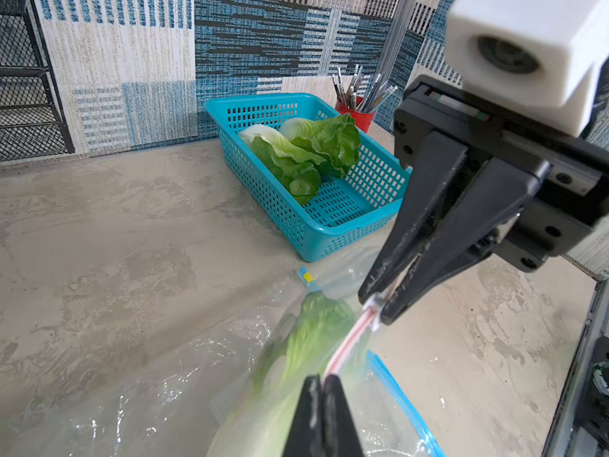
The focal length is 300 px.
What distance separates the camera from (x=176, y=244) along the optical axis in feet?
1.44

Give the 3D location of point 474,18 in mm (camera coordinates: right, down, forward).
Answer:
(42, -48, 70)

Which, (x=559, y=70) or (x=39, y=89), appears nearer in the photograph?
(x=559, y=70)

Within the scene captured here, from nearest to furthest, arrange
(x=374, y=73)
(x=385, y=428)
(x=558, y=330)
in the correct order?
(x=385, y=428)
(x=558, y=330)
(x=374, y=73)

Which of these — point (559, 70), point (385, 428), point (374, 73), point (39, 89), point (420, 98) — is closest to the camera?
point (559, 70)

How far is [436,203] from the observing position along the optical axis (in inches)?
5.52

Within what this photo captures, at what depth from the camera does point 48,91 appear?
447mm

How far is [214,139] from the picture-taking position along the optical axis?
0.65 m

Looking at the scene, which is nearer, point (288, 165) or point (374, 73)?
point (288, 165)

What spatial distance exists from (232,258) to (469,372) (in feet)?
1.16

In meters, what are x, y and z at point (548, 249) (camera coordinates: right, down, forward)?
(0.129, 0.010, 0.152)

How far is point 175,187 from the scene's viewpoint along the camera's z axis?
0.52m

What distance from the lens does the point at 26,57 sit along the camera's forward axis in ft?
1.36

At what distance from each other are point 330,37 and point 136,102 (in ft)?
1.46

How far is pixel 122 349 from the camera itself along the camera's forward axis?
33.4cm

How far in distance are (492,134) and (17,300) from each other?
45.9 cm

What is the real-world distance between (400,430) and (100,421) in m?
0.29

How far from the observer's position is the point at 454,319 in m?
0.45

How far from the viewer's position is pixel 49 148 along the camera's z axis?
402 millimetres

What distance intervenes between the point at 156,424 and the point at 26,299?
196mm

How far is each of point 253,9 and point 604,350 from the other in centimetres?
81.8

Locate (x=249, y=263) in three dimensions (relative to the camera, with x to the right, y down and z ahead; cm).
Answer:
(-7.8, 4.6, 44.2)

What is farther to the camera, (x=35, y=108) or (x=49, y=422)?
(x=35, y=108)
